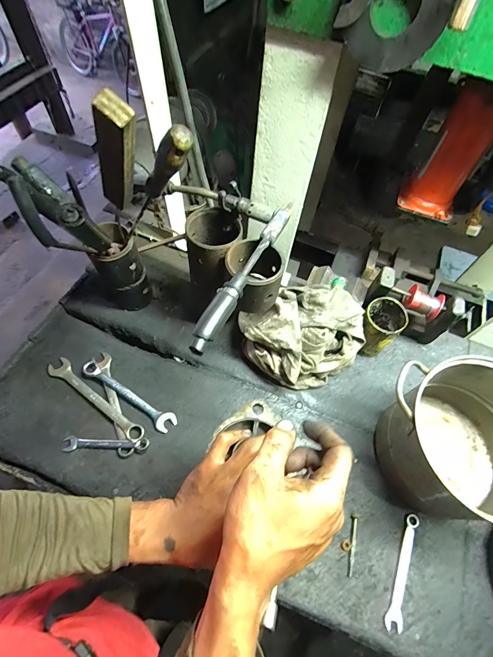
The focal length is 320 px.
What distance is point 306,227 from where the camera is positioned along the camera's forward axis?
114.2cm

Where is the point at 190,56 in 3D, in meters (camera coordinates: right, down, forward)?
(-0.289, -1.412, 1.706)

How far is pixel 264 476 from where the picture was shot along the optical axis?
23.1 centimetres

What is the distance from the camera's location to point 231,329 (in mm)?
672

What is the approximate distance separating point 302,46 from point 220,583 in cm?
68.6

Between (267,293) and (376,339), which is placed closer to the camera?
(267,293)

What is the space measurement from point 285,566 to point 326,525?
1.58 inches

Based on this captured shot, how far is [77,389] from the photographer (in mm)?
602

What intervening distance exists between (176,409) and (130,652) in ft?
1.073

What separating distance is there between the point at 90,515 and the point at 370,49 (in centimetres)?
68.1

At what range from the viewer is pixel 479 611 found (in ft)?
1.508

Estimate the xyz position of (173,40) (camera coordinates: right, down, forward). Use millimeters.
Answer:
(-99, -390, 447)

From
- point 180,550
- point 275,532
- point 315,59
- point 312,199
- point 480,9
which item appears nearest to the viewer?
point 275,532

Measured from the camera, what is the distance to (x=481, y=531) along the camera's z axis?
514 millimetres

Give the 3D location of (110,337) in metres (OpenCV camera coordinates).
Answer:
(-0.279, 0.019, 0.669)

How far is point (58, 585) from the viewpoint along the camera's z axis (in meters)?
0.451

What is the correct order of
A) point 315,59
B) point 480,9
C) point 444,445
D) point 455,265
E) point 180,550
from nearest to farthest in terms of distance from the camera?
point 180,550 < point 480,9 < point 315,59 < point 444,445 < point 455,265

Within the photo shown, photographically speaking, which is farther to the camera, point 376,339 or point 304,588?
point 376,339

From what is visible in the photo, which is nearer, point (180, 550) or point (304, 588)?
point (180, 550)

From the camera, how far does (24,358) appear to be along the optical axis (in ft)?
2.017

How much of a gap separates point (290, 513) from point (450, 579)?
462 mm

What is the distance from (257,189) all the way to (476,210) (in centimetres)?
72.7

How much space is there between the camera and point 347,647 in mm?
1066
